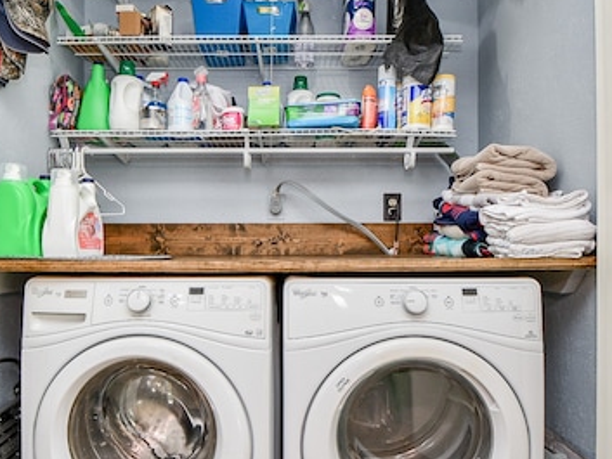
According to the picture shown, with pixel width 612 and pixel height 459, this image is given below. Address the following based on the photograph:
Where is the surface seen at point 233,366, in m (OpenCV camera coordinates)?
(-0.19, 0.35, 1.09)

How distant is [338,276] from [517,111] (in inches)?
36.4

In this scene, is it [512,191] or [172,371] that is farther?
[512,191]

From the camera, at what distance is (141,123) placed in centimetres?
169

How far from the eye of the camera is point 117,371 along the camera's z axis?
3.75 ft

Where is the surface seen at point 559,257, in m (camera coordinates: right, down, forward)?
(0.64, 0.08, 1.17)

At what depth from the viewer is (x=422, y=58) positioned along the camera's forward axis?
65.3 inches

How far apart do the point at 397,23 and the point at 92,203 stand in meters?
1.27

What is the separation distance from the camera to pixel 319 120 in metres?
1.69

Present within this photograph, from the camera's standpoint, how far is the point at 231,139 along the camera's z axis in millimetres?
1749

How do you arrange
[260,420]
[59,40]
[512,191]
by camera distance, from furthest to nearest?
[59,40]
[512,191]
[260,420]

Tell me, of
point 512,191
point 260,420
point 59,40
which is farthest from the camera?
point 59,40

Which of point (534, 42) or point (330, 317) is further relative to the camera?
point (534, 42)

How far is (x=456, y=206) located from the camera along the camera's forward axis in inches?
59.4

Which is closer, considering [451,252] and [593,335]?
[593,335]

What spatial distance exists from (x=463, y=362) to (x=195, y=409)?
0.73m

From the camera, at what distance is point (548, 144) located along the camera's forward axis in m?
1.45

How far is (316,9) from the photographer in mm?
1976

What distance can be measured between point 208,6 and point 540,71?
1197 mm

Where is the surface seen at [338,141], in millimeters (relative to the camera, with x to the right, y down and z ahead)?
(123, -345, 1781)

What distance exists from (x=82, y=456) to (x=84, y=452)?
0.5 inches

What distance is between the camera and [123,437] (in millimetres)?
1190

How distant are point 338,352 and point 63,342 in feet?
2.30
